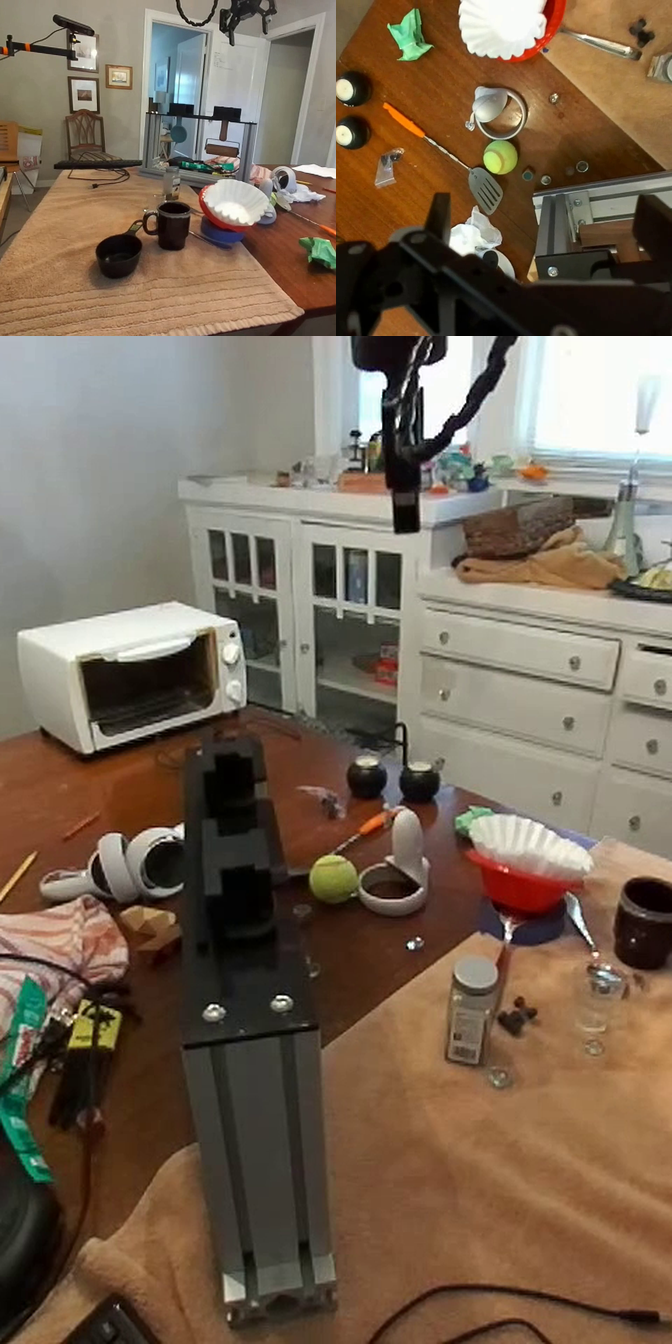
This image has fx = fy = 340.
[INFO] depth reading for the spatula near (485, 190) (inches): 26
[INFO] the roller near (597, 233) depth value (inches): 20
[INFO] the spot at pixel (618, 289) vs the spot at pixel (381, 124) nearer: spot at pixel (618, 289)
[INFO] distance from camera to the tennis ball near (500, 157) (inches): 24
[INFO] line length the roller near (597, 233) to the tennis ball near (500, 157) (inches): 8
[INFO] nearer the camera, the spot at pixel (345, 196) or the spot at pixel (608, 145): spot at pixel (608, 145)
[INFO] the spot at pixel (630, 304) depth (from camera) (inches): 4
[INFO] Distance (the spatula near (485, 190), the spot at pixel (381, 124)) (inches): 10
